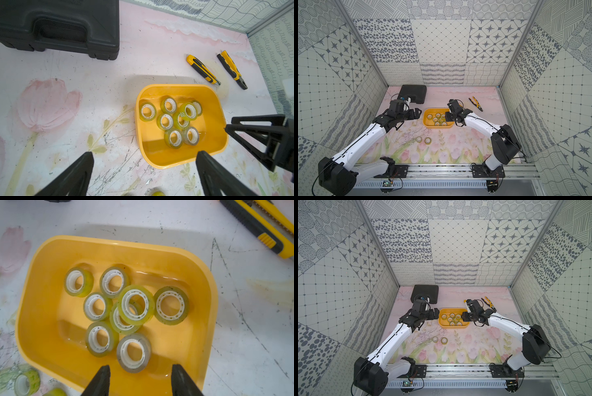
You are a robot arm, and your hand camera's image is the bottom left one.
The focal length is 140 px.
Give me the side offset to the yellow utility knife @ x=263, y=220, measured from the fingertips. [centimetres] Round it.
14 centimetres right
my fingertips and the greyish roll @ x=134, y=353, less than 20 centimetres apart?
Yes
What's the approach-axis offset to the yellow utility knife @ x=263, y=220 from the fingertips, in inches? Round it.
Around 5 inches
